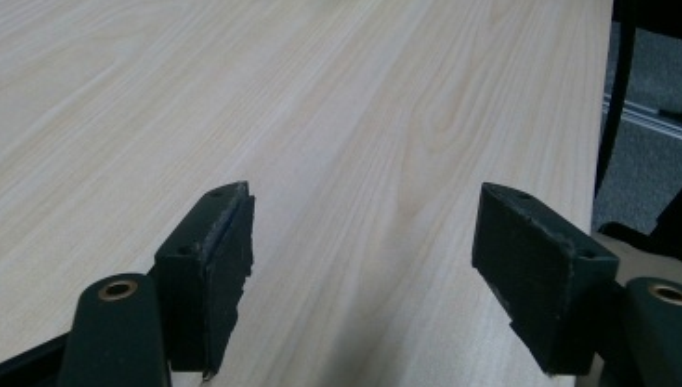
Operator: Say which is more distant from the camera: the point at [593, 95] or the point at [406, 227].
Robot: the point at [593, 95]
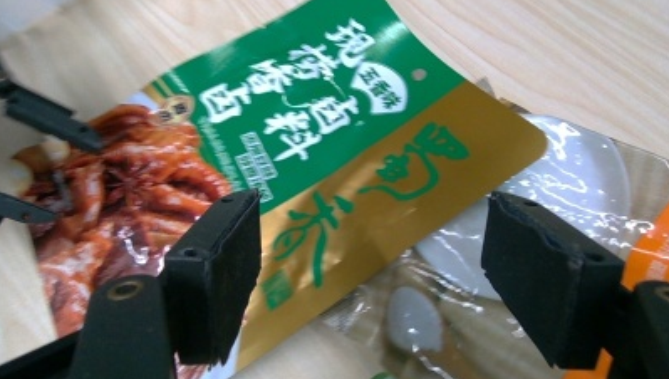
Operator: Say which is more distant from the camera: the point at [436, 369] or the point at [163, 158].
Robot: the point at [163, 158]
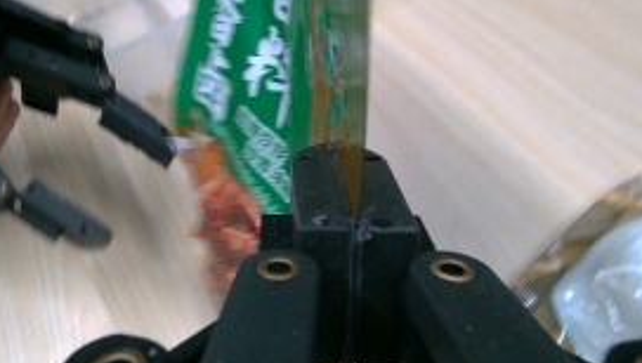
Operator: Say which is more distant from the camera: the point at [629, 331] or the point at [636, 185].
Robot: the point at [636, 185]
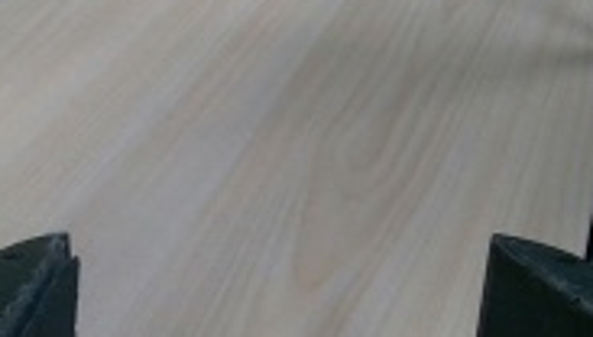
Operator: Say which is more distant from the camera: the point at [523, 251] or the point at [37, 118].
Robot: the point at [37, 118]
